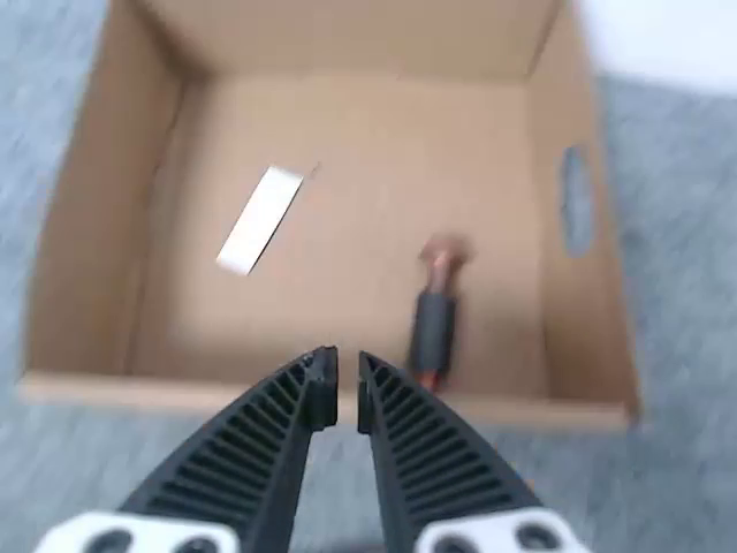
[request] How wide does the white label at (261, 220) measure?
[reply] 1.9 centimeters
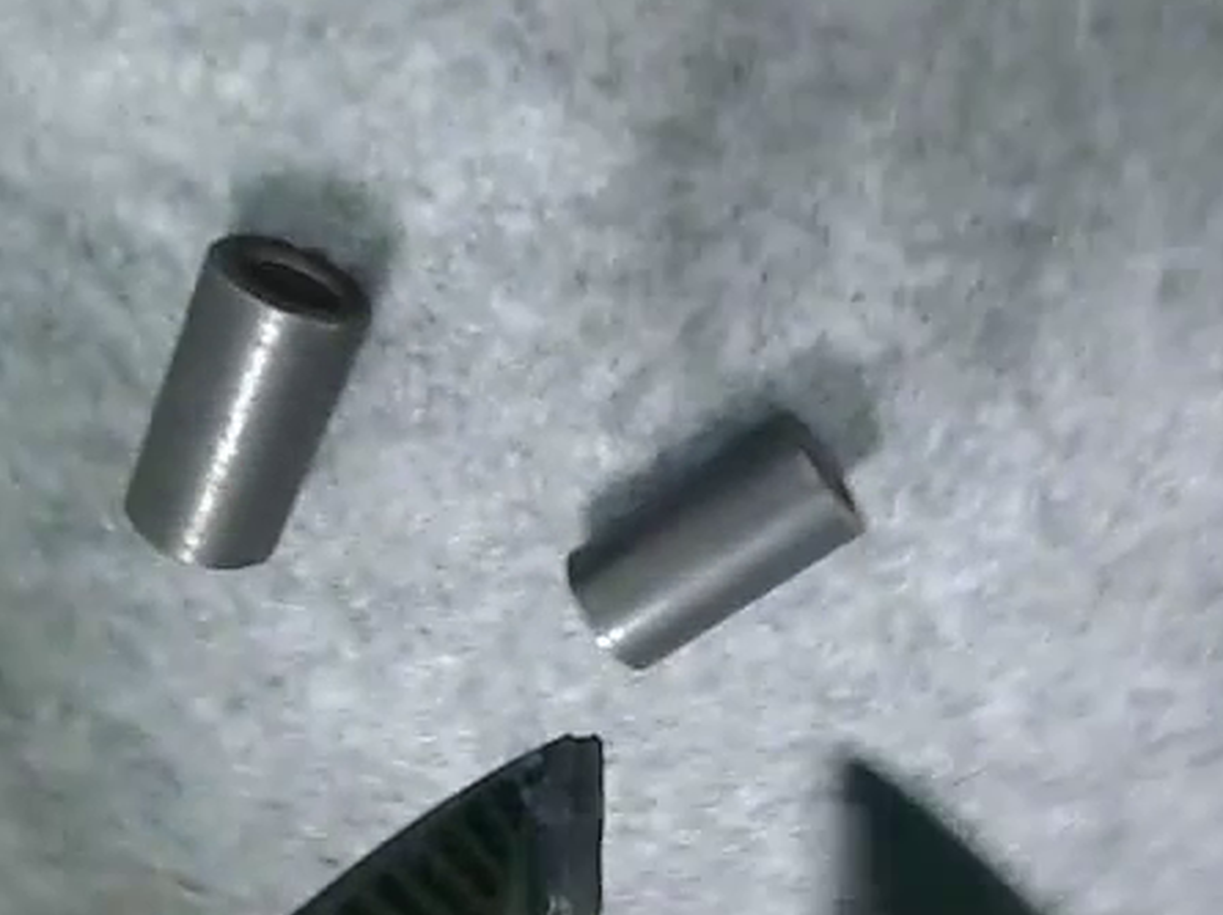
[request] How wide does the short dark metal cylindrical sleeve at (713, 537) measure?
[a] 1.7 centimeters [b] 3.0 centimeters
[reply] [a]
